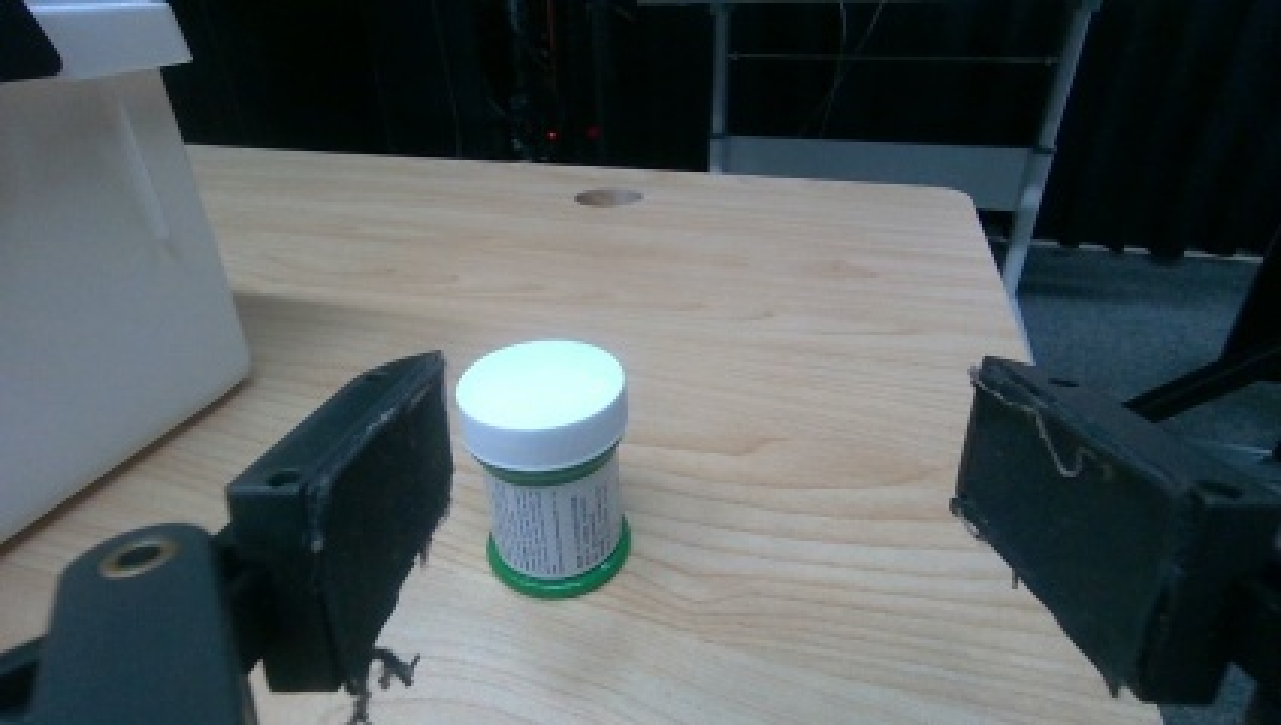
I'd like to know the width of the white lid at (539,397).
3.8 cm
